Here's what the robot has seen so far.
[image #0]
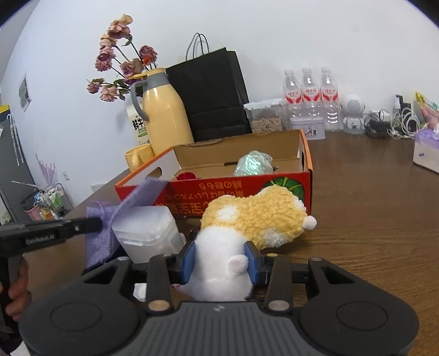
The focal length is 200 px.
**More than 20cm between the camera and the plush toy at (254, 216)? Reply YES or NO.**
NO

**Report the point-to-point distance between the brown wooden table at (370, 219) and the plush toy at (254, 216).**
Best guess: 18.5cm.

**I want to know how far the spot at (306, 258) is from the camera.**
Roughly 19.9cm.

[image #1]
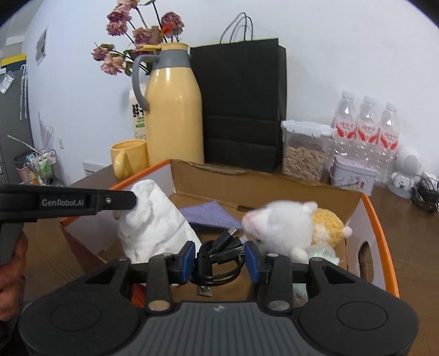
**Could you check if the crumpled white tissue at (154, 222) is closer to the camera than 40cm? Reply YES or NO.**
YES

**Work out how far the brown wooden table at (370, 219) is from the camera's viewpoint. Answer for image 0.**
Maybe 21.6cm.

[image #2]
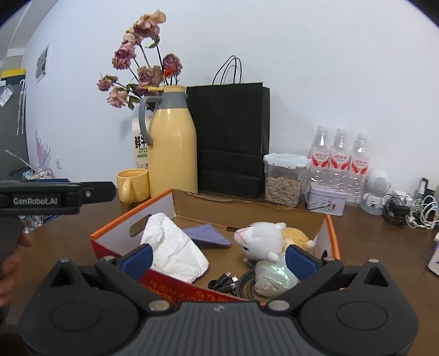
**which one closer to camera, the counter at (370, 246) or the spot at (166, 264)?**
The spot at (166, 264), by the look of it.

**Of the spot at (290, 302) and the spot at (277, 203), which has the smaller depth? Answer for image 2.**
Going with the spot at (290, 302).

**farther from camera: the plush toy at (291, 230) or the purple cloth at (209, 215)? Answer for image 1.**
The purple cloth.

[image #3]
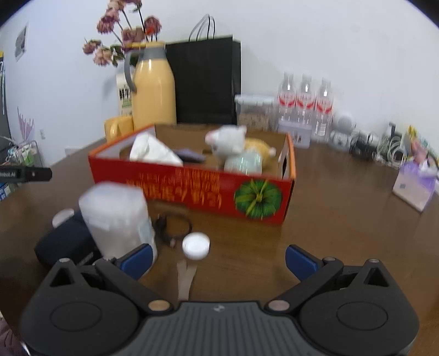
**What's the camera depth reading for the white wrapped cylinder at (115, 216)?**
About 15.1cm from the camera.

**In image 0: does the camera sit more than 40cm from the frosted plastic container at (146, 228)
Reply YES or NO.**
NO

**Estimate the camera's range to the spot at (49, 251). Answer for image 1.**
Looks like 22.9cm.

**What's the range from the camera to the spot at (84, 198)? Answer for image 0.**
It's about 143.6cm away.

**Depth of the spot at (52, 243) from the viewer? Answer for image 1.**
24.4cm or so.

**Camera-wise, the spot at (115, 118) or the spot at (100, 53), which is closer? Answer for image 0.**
Closer: the spot at (100, 53)

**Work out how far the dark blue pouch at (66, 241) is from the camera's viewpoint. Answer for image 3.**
Maybe 17.5cm.

